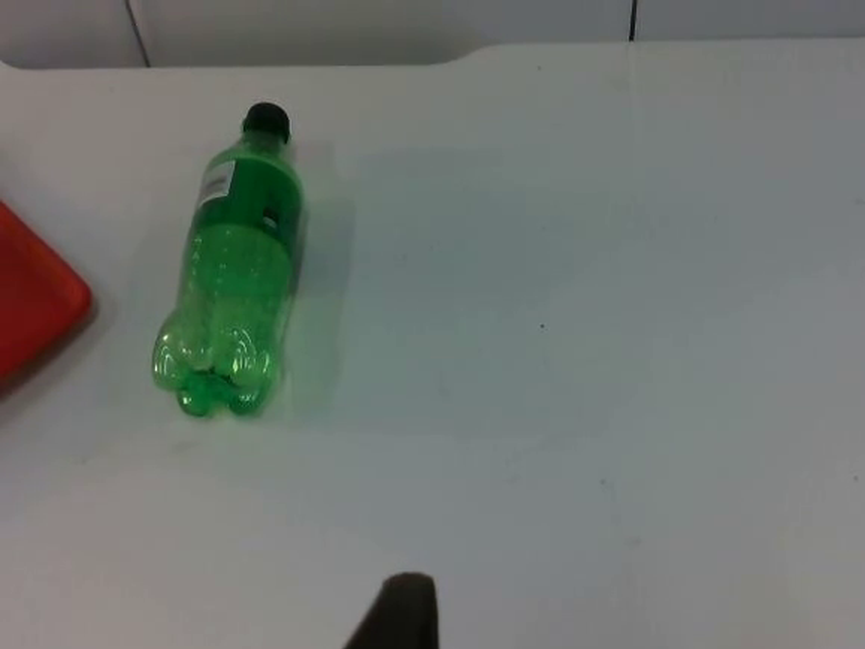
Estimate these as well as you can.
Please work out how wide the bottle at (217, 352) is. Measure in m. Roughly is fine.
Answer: I'd estimate 0.06 m.
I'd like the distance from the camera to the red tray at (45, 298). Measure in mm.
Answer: Roughly 551 mm from the viewpoint.
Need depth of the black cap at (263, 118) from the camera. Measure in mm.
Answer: About 599 mm.
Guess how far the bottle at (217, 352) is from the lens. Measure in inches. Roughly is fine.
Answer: Depth: 18 in.
